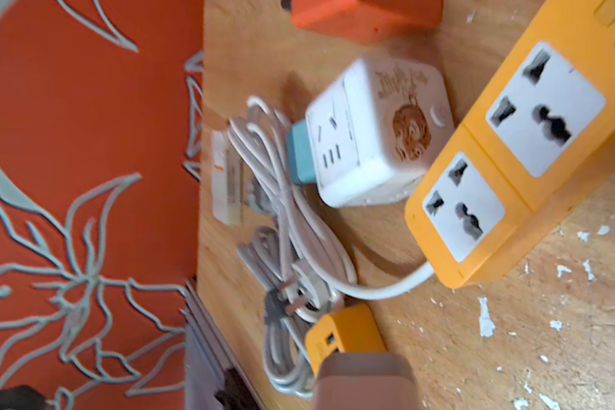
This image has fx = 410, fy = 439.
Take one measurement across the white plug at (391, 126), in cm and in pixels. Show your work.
Real size ≈ 7.6 cm
Edge pixels: (309, 140), (452, 117)
Size in the image = √((452 − 309)² + (140 − 117)²) = 145 px
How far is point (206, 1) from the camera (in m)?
0.516
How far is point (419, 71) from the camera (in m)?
0.208
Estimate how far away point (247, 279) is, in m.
0.463
